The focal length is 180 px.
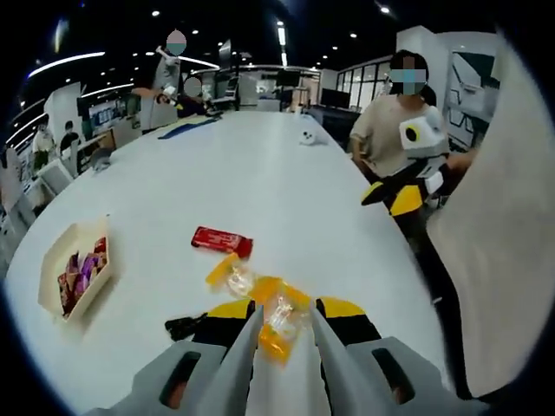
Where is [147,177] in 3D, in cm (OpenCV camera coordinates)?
(-39.7, -10.9, 43.1)

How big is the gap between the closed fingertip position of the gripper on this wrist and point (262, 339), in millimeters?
81

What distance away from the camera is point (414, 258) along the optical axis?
0.257 m

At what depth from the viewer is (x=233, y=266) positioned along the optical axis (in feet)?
0.729

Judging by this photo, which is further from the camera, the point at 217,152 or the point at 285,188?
the point at 217,152

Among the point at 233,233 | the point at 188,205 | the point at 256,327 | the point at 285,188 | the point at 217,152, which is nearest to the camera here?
the point at 256,327

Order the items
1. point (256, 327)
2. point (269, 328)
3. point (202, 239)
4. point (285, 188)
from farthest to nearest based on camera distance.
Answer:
point (285, 188)
point (202, 239)
point (269, 328)
point (256, 327)

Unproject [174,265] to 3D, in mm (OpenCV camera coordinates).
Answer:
(-149, 71, 217)

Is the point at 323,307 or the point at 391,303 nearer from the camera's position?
the point at 323,307

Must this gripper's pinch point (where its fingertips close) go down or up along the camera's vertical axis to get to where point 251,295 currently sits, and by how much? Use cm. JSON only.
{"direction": "down", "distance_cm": 4.1}

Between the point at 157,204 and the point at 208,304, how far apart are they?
0.873 feet

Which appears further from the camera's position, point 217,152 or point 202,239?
point 217,152

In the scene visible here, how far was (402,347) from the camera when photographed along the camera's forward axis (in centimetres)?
4.3

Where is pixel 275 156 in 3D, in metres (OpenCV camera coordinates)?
(-0.023, -0.195, 0.602)

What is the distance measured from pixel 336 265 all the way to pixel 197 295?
0.188 meters

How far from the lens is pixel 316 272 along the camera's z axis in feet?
0.768

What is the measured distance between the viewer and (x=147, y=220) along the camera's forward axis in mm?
283

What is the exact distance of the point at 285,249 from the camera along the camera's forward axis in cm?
26.5

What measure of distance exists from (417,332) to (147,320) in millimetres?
331

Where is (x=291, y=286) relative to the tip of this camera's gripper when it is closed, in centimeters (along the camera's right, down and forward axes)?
(1.5, 3.9, 9.0)

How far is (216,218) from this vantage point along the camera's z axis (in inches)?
12.13

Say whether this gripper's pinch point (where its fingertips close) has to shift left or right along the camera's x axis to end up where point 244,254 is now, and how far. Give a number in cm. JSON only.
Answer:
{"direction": "left", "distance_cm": 4.9}

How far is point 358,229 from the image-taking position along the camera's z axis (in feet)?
1.038

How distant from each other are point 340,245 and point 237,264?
0.524 ft

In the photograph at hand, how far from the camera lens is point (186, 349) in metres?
0.048

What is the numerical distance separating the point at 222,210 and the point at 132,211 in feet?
0.696

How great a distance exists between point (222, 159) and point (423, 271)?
1.986ft
